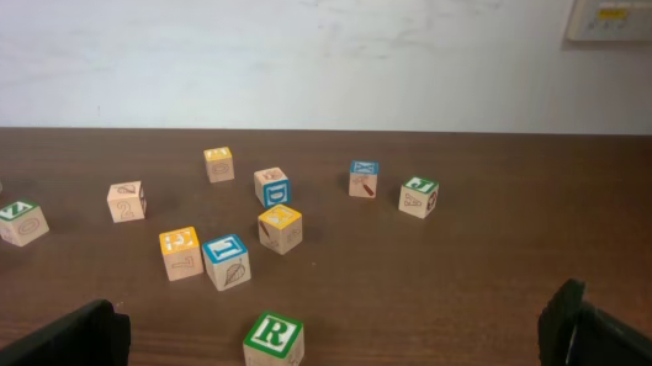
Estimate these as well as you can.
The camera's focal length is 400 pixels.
what is distance of the surface at (510, 81) to the camera
Round it.
The depth is 58 centimeters.
I'm checking: the surface at (101, 128) further than 150 centimeters from the camera? True or false?
False
From the camera's point of view, which is nearer: the surface at (250, 314) or the surface at (206, 202)?
The surface at (250, 314), I think.
